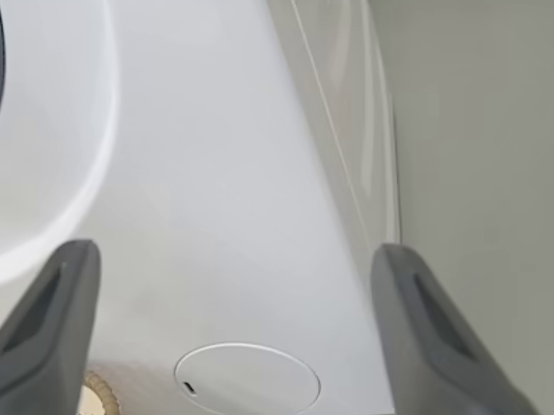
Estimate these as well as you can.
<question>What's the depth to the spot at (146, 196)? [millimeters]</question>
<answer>379</answer>
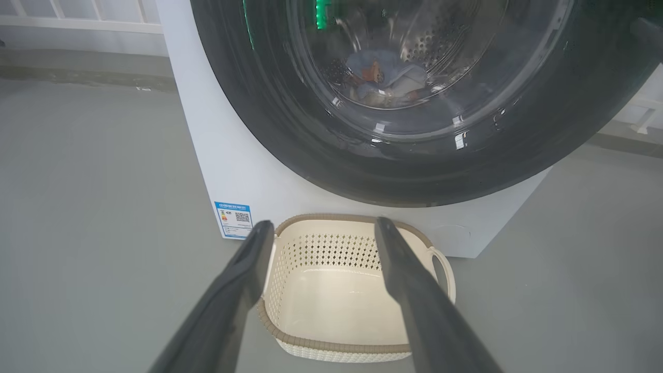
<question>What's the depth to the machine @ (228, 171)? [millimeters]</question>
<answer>418</answer>
